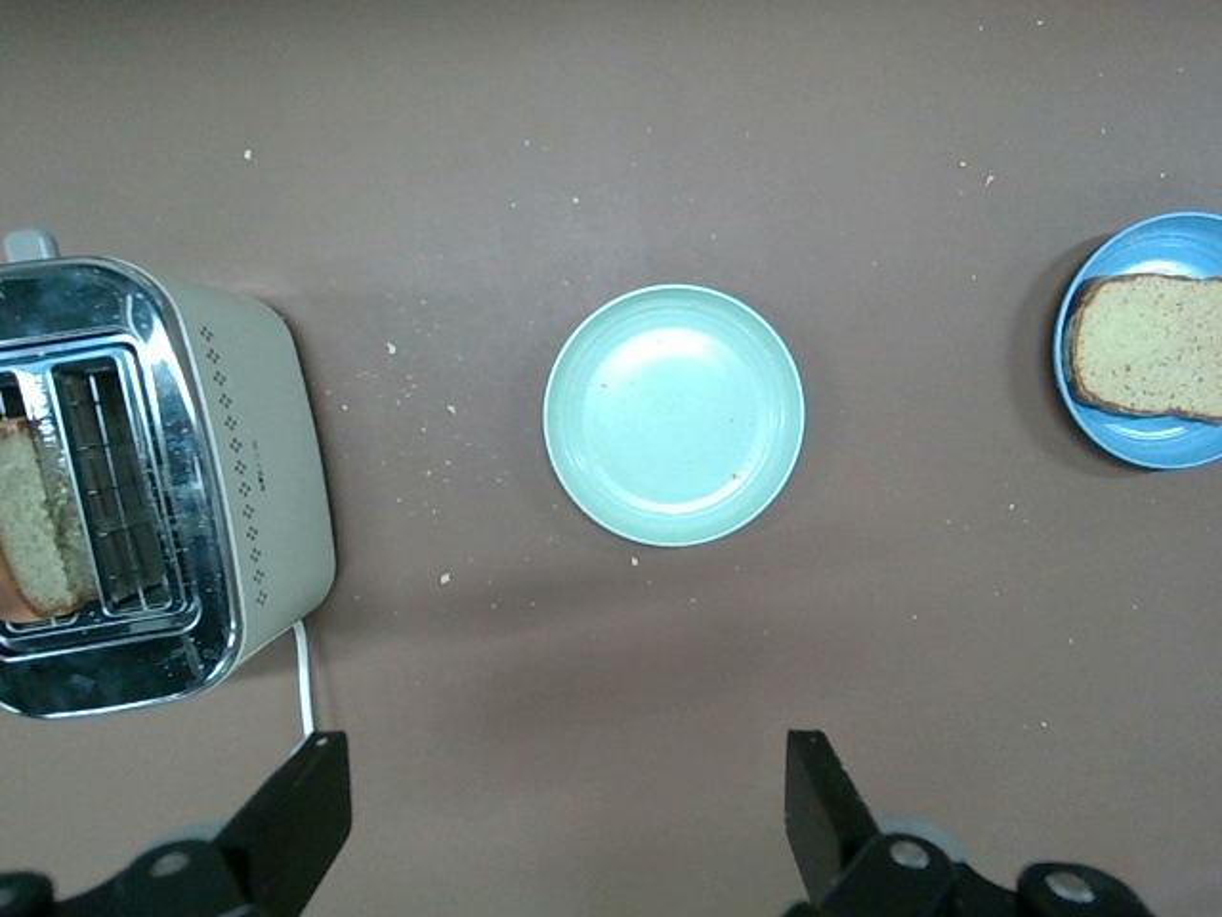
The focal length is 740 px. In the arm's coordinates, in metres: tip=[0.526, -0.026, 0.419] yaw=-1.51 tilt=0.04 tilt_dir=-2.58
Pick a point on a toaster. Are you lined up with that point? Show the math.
Toaster: at (155, 390)
Going straight down, the gripper lands at: (593, 480)
Gap right in the picture ≈ -0.230 m
Gap up in the picture ≈ 0.078 m
Picture right, in the arm's axes = (cos(yaw), sin(yaw)) = (cos(-1.51), sin(-1.51)) = (0.061, -0.998)
Picture up, in the arm's axes = (-sin(yaw), cos(yaw)) = (0.998, 0.061)
Move = gap right × picture right + gap up × picture up = -0.230 × (0.061, -0.998) + 0.078 × (0.998, 0.061) = (0.064, 0.234) m
Target = tip + move = (0.526, -0.026) + (0.064, 0.234) = (0.590, 0.208) m
Distance to move = √(0.064² + 0.234²) = 0.243 m
Lined up (within 0.02 m)? 0.243 ≥ 0.02, so no
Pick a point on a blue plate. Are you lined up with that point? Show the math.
Blue plate: at (673, 402)
Going straight down, the gripper lands at: (593, 480)
Gap right in the picture ≈ 0.064 m
Gap up in the picture ≈ 0.059 m
Picture right, in the arm's axes = (cos(yaw), sin(yaw)) = (cos(-1.51), sin(-1.51)) = (0.061, -0.998)
Picture up, in the arm's axes = (-sin(yaw), cos(yaw)) = (0.998, 0.061)
Move = gap right × picture right + gap up × picture up = 0.064 × (0.061, -0.998) + 0.059 × (0.998, 0.061) = (0.063, -0.060) m
Target = tip + move = (0.526, -0.026) + (0.063, -0.060) = (0.589, -0.086) m
Distance to move = √(0.063² + (-0.060)²) = 0.087 m
Lined up (within 0.02 m)? 0.087 ≥ 0.02, so no
